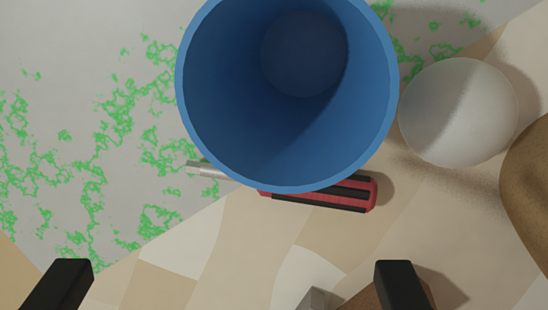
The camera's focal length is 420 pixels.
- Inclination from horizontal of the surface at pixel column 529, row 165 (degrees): 86
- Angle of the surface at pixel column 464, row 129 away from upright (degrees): 81
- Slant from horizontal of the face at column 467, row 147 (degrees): 22
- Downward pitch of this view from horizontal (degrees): 69
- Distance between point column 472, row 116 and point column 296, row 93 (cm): 9.8
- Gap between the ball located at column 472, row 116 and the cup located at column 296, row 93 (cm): 2.6
